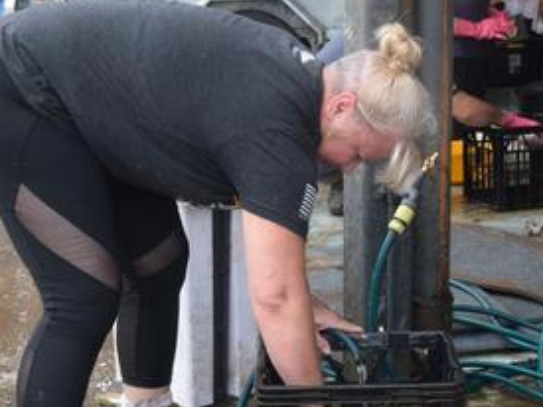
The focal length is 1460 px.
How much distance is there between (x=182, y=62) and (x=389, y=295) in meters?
1.74

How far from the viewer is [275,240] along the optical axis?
314 centimetres

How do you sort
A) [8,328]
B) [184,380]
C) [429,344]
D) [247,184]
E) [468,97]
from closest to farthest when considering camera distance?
[247,184] → [429,344] → [184,380] → [8,328] → [468,97]

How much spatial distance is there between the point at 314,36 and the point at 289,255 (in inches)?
295

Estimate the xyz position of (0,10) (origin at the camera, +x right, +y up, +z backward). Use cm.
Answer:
(-225, 160, -1242)

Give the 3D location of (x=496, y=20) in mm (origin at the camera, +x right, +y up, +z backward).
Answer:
(1381, 1122, -8939)

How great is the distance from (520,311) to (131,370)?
6.76ft

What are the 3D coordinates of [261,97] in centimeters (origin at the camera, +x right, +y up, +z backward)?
(-2, 23, -320)

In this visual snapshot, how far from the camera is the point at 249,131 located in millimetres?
3185

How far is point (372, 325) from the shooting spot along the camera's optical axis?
13.9ft

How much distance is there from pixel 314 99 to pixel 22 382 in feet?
3.22

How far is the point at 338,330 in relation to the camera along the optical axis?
3.68 meters

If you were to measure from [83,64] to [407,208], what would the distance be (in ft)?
3.02

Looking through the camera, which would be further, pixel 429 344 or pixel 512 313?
pixel 512 313

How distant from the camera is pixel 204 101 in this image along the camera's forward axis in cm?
325

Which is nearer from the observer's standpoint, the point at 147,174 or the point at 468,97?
the point at 147,174

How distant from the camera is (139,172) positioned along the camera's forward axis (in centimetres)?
345

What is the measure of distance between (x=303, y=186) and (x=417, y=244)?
1.72 meters

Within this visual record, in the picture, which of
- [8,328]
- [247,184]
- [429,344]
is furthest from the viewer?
[8,328]

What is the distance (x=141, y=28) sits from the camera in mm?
3372

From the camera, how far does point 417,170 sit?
129 inches

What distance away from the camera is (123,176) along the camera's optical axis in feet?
11.6

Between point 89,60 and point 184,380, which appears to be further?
point 184,380
